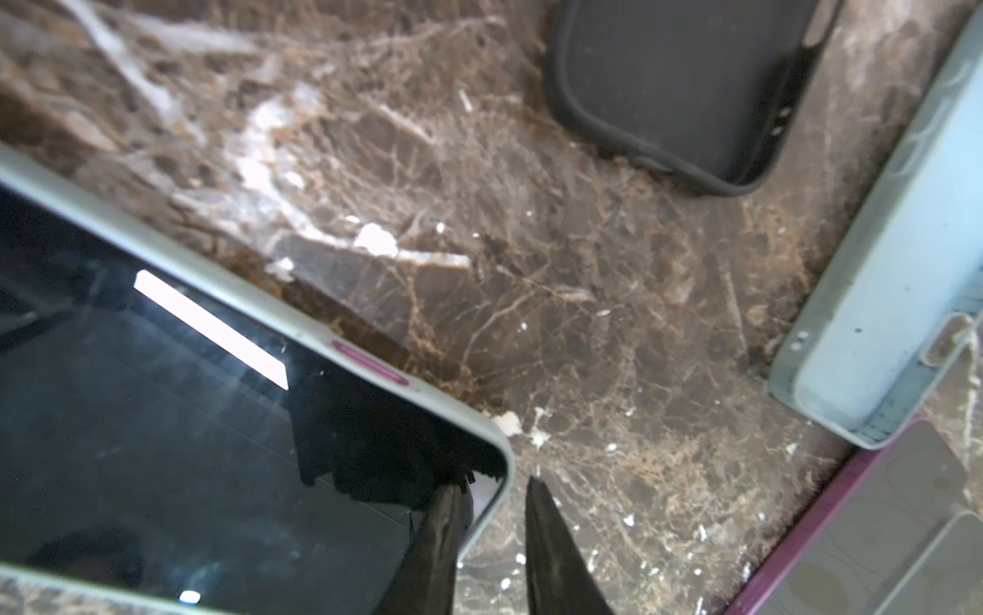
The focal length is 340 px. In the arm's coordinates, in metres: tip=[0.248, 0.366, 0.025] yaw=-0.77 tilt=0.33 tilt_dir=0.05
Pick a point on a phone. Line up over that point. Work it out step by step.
Phone: at (227, 462)
Where the gripper would land: (483, 488)
Error right in the image: about -0.062 m
Error up in the image: about 0.019 m
Image right, in the arm's axes = (cos(yaw), sin(yaw)) = (cos(-0.77), sin(-0.77)) = (0.718, -0.696)
Image up, in the arm's axes = (-sin(yaw), cos(yaw)) = (0.696, 0.718)
Move = error right * image right + error up * image up = -0.062 * (0.718, -0.696) + 0.019 * (0.696, 0.718) = (-0.031, 0.057) m
Goal = tip + move = (0.248, 0.366) + (-0.031, 0.057) = (0.217, 0.423) m
Length of the move = sqrt((-0.031)^2 + 0.057^2) = 0.065 m
Lined up before the move (within 0.02 m)? 0.065 >= 0.02, so no
